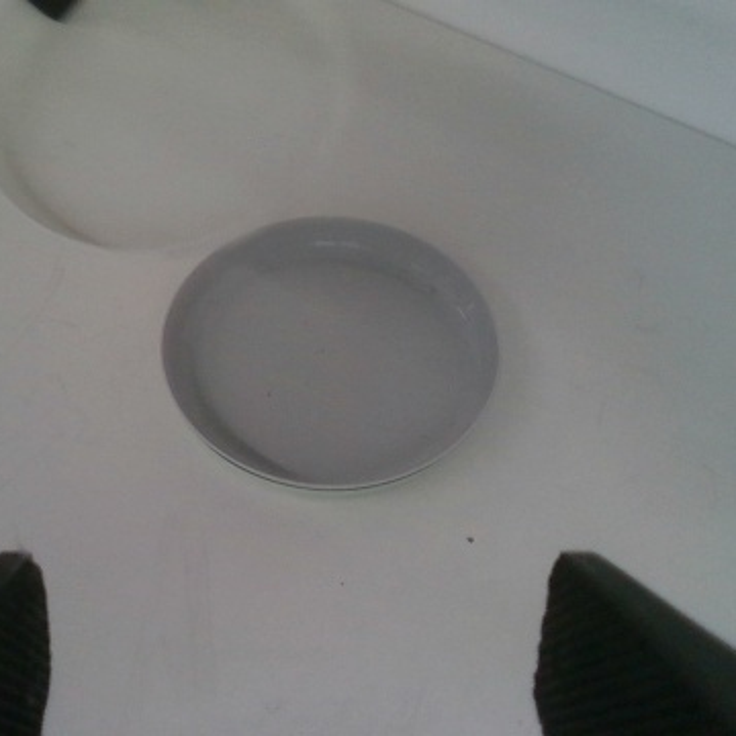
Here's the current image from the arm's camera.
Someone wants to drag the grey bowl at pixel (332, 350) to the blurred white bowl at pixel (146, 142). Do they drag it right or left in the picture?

Left.

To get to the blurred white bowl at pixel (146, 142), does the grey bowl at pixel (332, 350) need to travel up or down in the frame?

Up.

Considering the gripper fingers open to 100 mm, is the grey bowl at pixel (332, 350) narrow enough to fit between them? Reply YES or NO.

NO.

